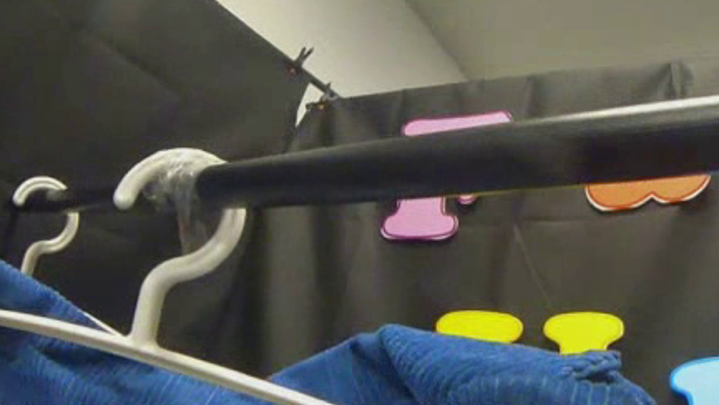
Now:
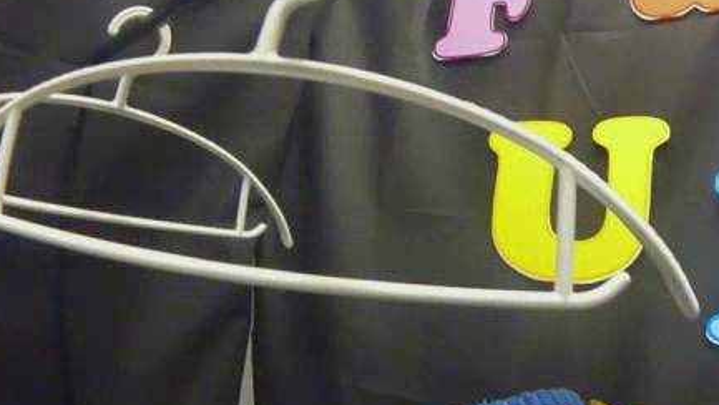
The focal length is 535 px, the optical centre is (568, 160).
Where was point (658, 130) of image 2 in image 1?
[612, 327]
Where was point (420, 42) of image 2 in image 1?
[369, 217]
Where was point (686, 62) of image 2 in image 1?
[642, 253]
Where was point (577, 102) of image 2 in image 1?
[528, 293]
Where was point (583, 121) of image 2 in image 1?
[534, 315]
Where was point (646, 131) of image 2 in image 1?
[600, 328]
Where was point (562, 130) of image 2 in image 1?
[512, 323]
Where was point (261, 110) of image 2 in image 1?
hidden
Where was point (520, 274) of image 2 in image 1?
out of view
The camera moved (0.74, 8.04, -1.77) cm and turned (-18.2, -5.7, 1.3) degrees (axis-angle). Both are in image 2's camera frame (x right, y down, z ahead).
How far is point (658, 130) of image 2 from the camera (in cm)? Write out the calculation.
Match in image 1: (612, 327)
Lens distortion: too large to triangulate
Depth: about 85.2 cm
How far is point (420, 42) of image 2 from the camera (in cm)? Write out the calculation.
Match in image 1: (369, 217)
Lens distortion: too large to triangulate
Depth: about 109.5 cm
